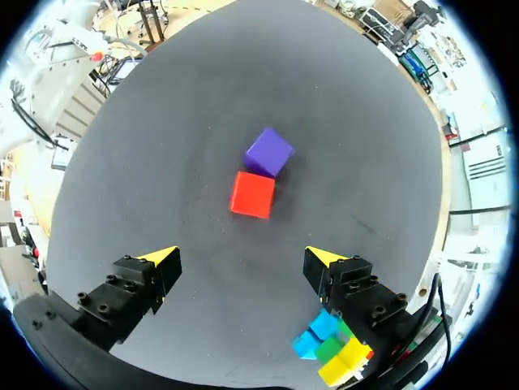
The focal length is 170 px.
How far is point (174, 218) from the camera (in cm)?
14.5
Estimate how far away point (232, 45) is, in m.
0.171
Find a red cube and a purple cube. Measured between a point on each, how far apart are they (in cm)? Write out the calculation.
Red cube: pixel (251, 193), depth ≈ 12.7 cm
Purple cube: pixel (268, 150), depth ≈ 13.0 cm
Difference across the image ≈ 3.6 cm
Depth difference = 13.0 - 12.7 = 0.3 cm
Distance = √(difference across the image² + depth difference²) = √(3.6² + 0.3²) = 3.6 cm
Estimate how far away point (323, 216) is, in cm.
16.2
